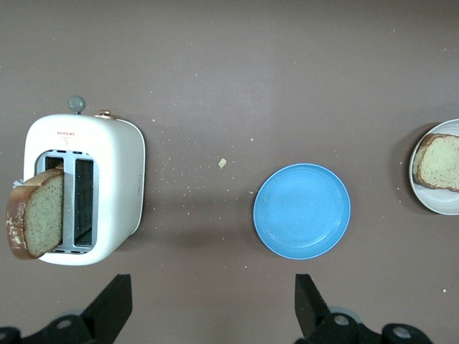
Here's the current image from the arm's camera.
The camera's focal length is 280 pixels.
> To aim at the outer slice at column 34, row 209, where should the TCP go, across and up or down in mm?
left by 234 mm and up by 4 mm
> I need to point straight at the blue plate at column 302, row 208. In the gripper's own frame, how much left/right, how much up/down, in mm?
right by 155 mm and down by 42 mm
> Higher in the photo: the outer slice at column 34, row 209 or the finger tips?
the outer slice at column 34, row 209
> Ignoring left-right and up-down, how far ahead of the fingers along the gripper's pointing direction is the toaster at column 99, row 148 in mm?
approximately 232 mm
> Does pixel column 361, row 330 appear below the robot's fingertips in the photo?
yes
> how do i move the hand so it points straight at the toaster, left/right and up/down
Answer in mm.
left by 176 mm and up by 79 mm
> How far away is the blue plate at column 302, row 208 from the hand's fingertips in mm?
approximately 439 mm
